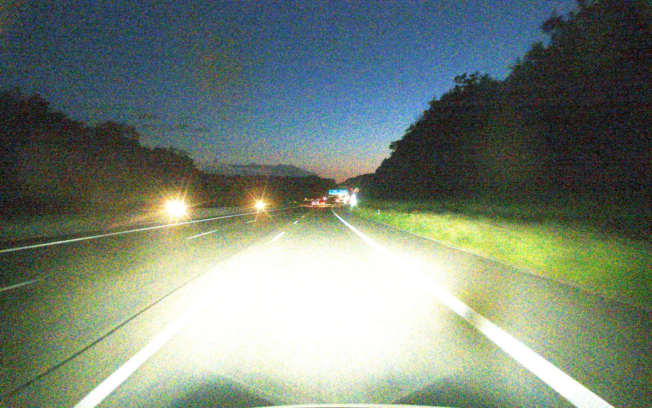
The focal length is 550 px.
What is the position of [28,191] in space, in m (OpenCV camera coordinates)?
(-33.59, -0.98, 60.79)

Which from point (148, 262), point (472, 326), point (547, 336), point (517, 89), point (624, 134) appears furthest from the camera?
point (517, 89)

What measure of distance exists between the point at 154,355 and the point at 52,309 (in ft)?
10.1

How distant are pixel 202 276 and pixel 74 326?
466 cm

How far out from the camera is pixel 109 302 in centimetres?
838

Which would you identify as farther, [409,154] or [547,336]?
[409,154]

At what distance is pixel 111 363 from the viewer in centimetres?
519

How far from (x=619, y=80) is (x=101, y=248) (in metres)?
36.8

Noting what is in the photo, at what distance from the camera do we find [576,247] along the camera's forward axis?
39.8 ft

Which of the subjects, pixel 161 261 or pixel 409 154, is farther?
pixel 409 154

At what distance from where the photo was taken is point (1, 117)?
56.3m

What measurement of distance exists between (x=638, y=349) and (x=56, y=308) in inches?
296

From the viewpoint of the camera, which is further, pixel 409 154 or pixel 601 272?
pixel 409 154

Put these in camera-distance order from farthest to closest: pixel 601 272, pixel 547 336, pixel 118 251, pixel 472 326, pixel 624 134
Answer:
pixel 624 134 → pixel 118 251 → pixel 601 272 → pixel 472 326 → pixel 547 336

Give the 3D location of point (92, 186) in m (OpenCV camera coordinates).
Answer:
(-34.66, -1.99, 79.67)

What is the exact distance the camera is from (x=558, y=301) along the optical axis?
8.91 meters

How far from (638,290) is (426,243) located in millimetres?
12320

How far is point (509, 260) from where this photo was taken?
1484cm

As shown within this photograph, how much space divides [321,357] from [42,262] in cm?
1044

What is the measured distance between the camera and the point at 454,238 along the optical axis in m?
21.2

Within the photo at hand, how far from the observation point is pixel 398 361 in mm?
5460

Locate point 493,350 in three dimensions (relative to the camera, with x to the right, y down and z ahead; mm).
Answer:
(1752, 1537, 5920)

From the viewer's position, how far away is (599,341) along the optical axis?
6.32m
